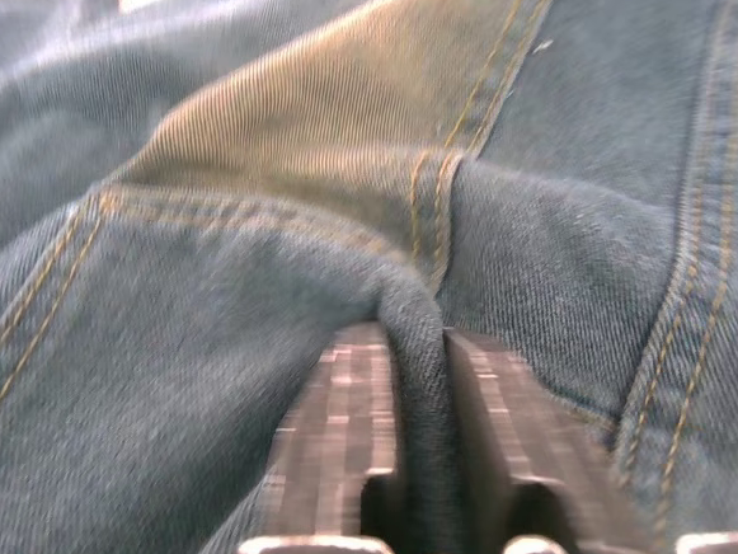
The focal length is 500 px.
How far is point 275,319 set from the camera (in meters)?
0.099

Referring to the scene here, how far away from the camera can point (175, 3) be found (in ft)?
0.553

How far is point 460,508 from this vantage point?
0.073m

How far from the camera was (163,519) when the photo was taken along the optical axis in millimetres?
82

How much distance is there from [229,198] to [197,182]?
1.1 cm

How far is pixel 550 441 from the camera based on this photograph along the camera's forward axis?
62 millimetres

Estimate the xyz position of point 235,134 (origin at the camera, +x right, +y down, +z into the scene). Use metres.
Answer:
(-0.032, -0.034, 0.121)

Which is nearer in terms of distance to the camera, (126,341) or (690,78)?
(126,341)

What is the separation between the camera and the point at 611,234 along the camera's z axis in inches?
4.10

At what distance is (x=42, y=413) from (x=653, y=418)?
11.2cm

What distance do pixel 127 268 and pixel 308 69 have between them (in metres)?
0.068

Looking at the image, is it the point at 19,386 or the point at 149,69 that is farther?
the point at 149,69

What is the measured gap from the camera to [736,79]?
0.440 feet

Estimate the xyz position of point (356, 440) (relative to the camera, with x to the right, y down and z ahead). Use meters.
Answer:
(-0.002, 0.021, 0.063)

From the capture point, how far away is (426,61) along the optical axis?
0.142 meters

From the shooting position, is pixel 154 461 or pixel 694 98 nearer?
pixel 154 461

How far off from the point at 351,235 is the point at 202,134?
0.046 metres

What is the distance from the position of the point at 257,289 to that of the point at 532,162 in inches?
2.99

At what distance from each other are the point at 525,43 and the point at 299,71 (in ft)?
0.233

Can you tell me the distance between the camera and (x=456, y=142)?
13.0 centimetres

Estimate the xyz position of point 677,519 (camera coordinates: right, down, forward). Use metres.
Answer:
(0.053, 0.041, 0.082)
